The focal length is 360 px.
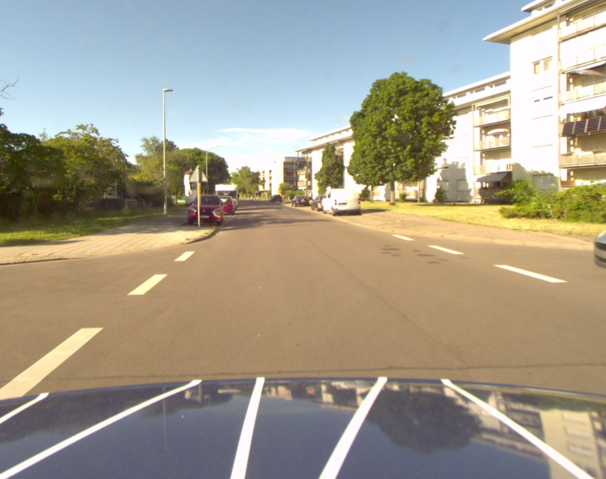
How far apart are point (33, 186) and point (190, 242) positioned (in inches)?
478

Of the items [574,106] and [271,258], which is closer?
[271,258]

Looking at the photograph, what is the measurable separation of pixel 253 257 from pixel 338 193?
15.8 m

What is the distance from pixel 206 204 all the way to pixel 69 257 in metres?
10.8

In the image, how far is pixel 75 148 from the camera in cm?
2060

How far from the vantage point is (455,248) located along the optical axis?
1034 centimetres

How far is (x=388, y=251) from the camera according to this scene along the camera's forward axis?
9659mm

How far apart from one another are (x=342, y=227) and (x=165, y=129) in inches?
580

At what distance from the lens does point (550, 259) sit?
8879 millimetres

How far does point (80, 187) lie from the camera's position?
22.7 meters

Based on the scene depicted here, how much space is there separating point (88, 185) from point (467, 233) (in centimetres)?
2261

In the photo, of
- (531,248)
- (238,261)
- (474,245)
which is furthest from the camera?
(474,245)

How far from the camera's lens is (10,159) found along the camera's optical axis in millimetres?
17776

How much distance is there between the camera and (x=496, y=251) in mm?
9917

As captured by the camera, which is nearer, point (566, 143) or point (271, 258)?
point (271, 258)

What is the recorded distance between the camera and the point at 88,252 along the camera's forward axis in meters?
10.0

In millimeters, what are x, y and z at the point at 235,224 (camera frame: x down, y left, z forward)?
(-922, 4082, 20672)

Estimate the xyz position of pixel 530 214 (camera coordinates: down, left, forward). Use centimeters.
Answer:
(-119, -957, 1677)

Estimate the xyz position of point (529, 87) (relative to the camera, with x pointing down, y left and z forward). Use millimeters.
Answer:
(-15088, -21984, 36996)

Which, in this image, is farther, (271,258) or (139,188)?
(139,188)

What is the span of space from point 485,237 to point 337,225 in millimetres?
6279

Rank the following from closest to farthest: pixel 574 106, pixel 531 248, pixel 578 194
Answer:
1. pixel 531 248
2. pixel 578 194
3. pixel 574 106

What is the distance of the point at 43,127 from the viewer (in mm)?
39273
